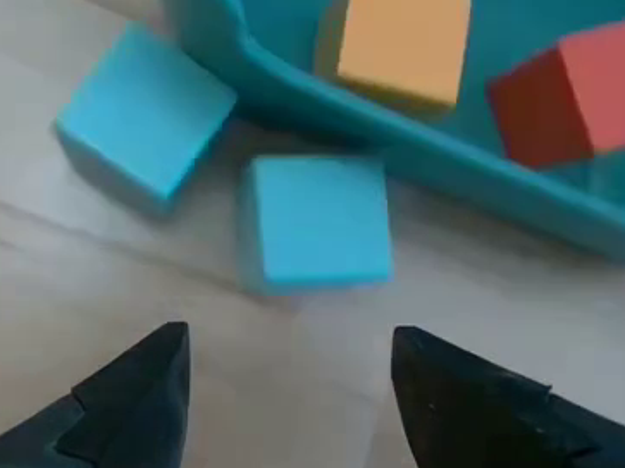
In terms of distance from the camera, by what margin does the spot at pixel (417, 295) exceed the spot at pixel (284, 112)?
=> Roughly 2.9 cm.
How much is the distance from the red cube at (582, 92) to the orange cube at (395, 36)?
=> Roughly 4.8 cm in a straight line.
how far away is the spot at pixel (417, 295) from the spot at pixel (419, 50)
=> roughly 6.7 cm
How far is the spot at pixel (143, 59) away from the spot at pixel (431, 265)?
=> 9.7 cm or so.
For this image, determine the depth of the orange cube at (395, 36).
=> Depth: 13.5 cm.
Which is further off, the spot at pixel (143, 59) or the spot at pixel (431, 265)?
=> My answer is the spot at pixel (431, 265).
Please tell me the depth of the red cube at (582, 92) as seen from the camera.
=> Estimated at 14.5 cm.
